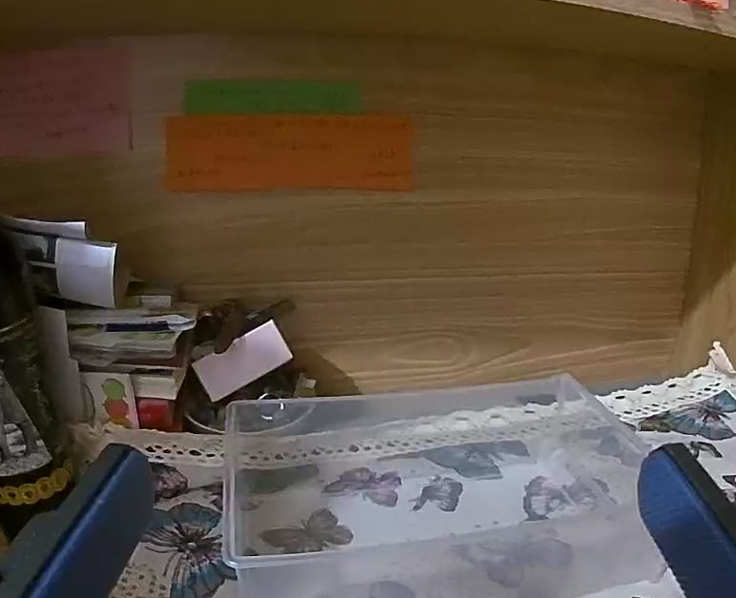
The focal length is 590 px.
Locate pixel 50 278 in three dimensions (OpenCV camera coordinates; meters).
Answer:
(-0.206, -0.012, 0.340)

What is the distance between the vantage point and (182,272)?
0.476 m

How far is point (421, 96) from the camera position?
46.7 cm

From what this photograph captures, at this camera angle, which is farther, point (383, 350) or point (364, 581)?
point (383, 350)

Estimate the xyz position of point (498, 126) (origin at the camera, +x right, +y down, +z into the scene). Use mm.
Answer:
(113, -151, 488)

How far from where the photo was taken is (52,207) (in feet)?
1.427

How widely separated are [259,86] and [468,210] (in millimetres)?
209

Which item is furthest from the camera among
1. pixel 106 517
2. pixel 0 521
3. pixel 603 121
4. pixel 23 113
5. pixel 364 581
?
pixel 603 121

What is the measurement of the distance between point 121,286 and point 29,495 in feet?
0.578

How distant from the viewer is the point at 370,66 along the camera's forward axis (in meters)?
0.452

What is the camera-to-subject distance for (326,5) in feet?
1.001

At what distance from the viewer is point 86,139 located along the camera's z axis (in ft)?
1.394

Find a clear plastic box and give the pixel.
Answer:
[424, 506]

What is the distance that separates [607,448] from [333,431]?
0.657 ft

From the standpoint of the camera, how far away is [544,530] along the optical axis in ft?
0.894

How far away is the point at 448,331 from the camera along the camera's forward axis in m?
0.541

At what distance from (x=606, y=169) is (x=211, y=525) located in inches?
18.08

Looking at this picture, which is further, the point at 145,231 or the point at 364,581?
the point at 145,231
